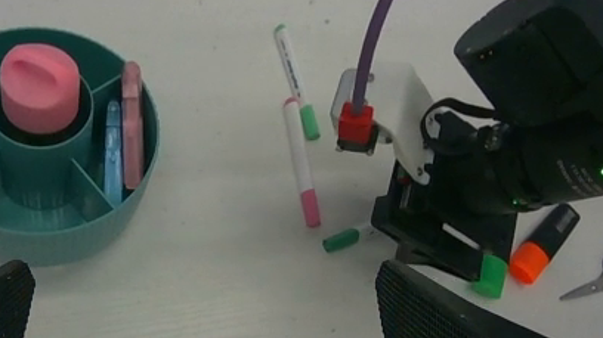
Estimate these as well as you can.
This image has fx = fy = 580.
Input: Move the blue clip at (113, 148), not the camera: which way, horizontally, gets it centred in the image?
Output: right
Input: To end up at the pink stubby tube at (39, 90), should the pink clip at (132, 121) be nudged left or right?
Output: left
Input: In the direction the gripper is pointing, would moving 9 centimetres take the fingertips beyond the loose green cap at (345, 235)?
Output: nope
